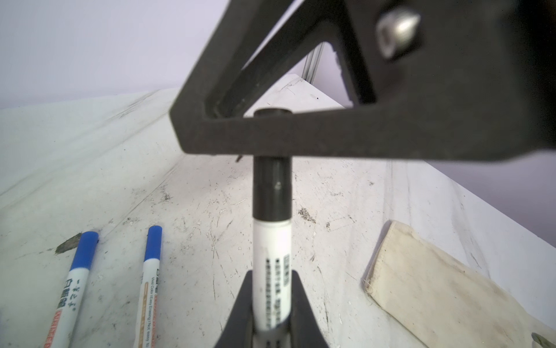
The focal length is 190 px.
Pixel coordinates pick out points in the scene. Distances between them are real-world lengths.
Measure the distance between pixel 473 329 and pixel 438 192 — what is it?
0.745ft

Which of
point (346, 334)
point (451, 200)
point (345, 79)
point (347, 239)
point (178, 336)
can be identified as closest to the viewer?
point (345, 79)

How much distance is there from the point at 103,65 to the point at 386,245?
20.44 inches

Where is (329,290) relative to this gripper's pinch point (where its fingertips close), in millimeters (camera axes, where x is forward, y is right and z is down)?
(121, 61, 72)

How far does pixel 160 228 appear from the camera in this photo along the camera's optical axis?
214 millimetres

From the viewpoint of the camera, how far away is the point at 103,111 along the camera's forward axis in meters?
0.329

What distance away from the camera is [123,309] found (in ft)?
0.560

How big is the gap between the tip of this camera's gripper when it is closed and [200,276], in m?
0.138

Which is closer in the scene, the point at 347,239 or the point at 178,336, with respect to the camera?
the point at 178,336

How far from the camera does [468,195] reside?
0.388m

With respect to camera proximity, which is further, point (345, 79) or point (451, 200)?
point (451, 200)

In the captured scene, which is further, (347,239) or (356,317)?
(347,239)

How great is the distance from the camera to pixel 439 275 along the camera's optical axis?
24.6 cm

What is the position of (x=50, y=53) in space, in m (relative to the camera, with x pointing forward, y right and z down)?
(0.290, -0.332, -0.163)

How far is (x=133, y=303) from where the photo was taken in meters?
0.175

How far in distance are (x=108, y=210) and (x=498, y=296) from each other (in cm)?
47.5

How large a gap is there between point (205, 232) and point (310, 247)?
130 mm

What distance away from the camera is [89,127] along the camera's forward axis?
11.83 inches

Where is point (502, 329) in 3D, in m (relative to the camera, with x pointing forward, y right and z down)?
(0.215, 0.252, 0.163)

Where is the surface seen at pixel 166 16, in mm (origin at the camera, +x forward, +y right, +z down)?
(352, -193, -260)

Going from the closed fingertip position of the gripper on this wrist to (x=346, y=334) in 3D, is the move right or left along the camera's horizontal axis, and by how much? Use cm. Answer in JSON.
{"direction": "right", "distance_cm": 7.1}

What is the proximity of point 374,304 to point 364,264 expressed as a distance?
0.135ft

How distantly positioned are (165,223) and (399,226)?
1.028 ft

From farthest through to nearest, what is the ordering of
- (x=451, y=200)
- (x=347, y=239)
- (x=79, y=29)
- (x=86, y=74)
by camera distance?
(x=451, y=200), (x=86, y=74), (x=79, y=29), (x=347, y=239)

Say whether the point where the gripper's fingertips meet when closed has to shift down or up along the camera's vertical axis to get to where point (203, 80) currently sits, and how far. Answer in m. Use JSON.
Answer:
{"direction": "up", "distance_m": 0.073}

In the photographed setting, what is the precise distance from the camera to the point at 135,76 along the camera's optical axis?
373 mm

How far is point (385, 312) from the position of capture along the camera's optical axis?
0.211m
